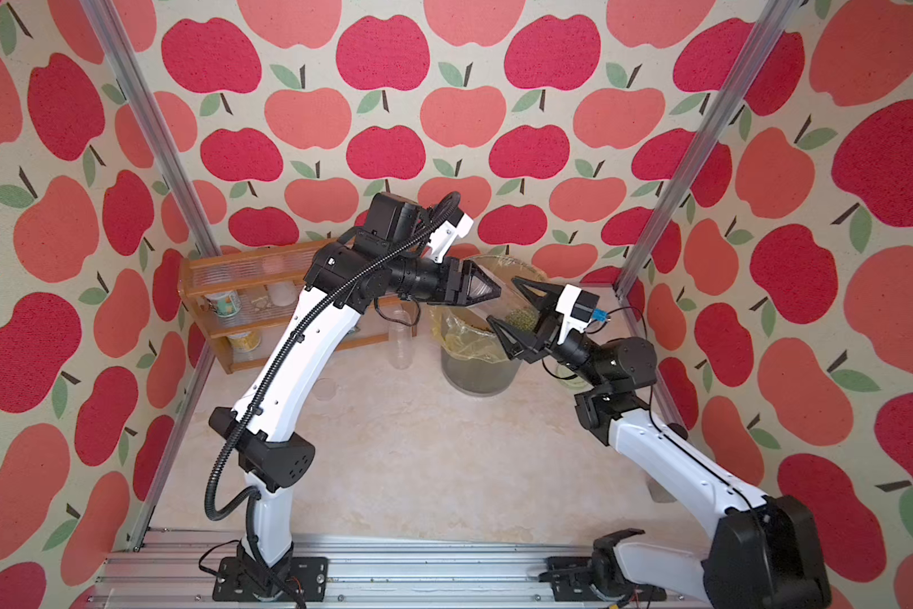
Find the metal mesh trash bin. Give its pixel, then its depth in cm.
(469, 376), 100.0 cm
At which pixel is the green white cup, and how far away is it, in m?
(228, 304), 0.929 m
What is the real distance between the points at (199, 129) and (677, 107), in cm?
103.5
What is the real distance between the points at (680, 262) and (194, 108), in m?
1.175
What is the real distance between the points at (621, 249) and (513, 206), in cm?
35.6
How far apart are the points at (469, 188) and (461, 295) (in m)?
0.571
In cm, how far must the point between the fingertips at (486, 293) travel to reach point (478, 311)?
3.1
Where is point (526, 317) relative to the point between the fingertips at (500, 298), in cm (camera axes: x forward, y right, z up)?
2.0, 4.7, -2.9
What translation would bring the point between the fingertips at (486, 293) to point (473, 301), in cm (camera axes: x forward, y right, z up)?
-6.4, -3.1, -1.7
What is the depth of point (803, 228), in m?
0.699
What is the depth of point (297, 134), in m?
0.935
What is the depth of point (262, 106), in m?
0.886
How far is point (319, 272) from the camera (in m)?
0.486
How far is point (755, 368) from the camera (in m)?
0.791
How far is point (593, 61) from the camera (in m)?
0.838
